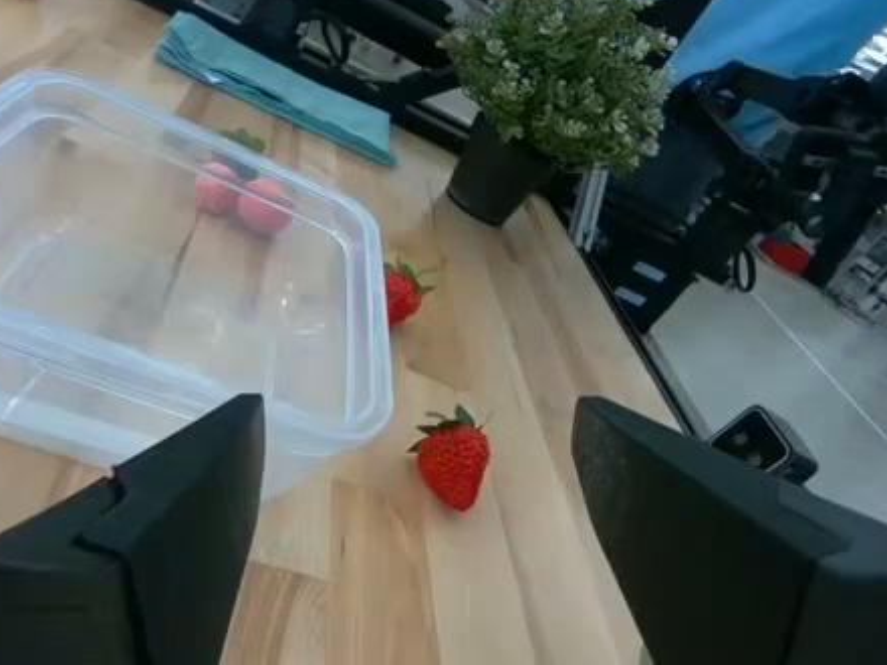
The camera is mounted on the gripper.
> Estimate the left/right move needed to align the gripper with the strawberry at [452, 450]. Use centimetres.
3 centimetres to the right
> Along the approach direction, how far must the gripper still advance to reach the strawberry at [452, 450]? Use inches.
6 inches
